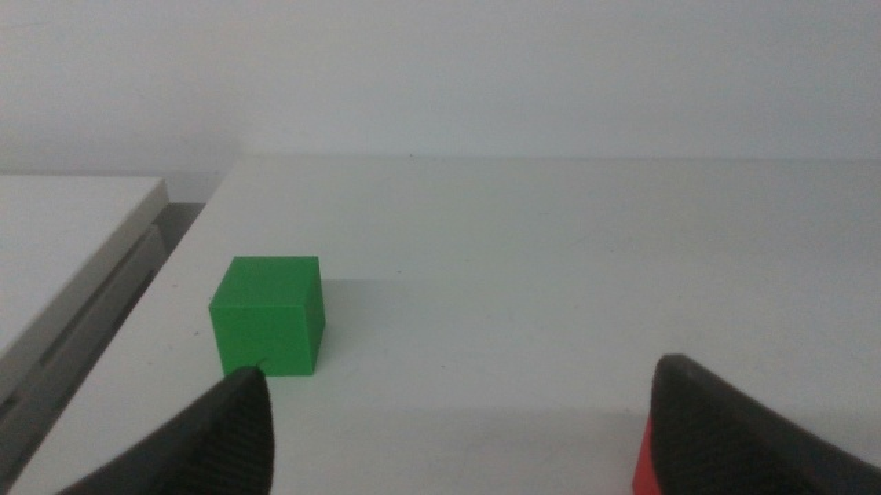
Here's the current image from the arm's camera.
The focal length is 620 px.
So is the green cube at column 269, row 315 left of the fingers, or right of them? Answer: left
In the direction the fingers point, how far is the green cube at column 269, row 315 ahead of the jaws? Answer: around 20.5 centimetres
